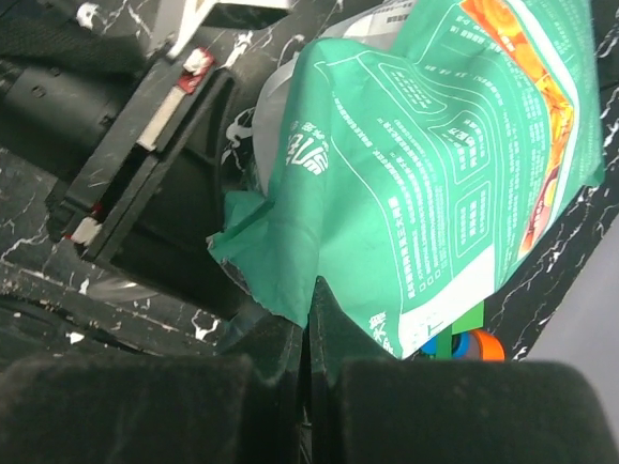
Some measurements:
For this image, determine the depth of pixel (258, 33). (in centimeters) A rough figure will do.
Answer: 33 cm
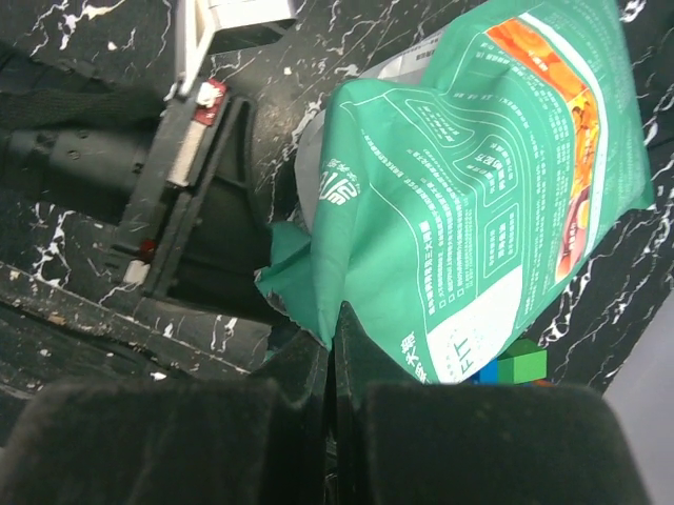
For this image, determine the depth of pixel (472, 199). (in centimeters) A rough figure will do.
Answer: 18 cm
